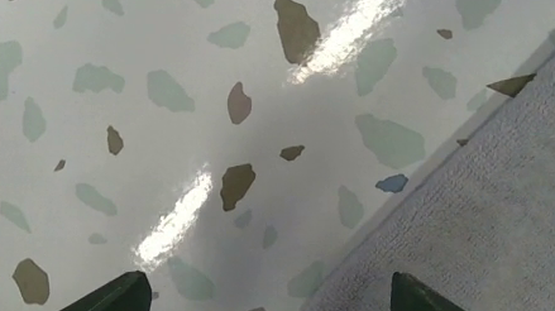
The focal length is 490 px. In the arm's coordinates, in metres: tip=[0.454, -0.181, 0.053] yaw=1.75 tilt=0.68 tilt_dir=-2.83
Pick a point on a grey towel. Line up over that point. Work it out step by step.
Grey towel: pixel (553, 226)
Going straight down, the gripper lands at: (282, 249)
Offset right in the picture ≈ 0.098 m
Offset up in the picture ≈ 0.011 m
Picture right, in the arm's axes = (cos(yaw), sin(yaw)) = (cos(1.75), sin(1.75)) = (-0.178, 0.984)
Picture up, in the arm's axes = (-sin(yaw), cos(yaw)) = (-0.984, -0.178)
Move = offset right * picture right + offset up * picture up = 0.098 * (-0.178, 0.984) + 0.011 * (-0.984, -0.178) = (-0.028, 0.094) m
Goal = tip + move = (0.454, -0.181) + (-0.028, 0.094) = (0.426, -0.087) m
Distance to move = sqrt((-0.028)^2 + 0.094^2) = 0.098 m
Lined up before moving (within 0.02 m)? 0.098 >= 0.02, so no
